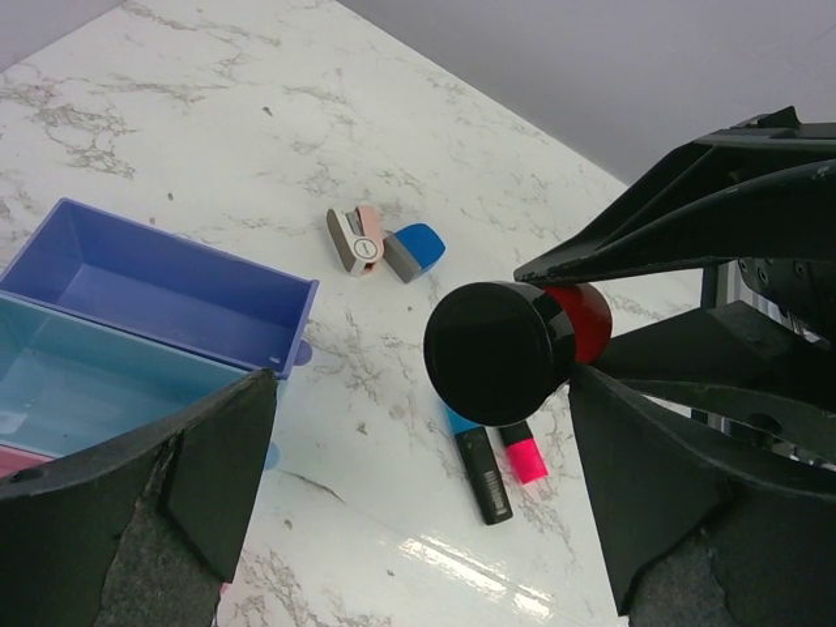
Q: Relative to the gripper, how far over to the left or right is the end blue bin seen at (97,267)?
A: Close to 23.8 centimeters left.
Q: How far are the fingers' ends from the light blue bin seen at (82,382)?
A: My estimate: 29.1 centimeters.
Q: How far ahead along the tool axis is the end blue bin seen at (97,267) from the TCP?
A: 18.4 centimeters more.
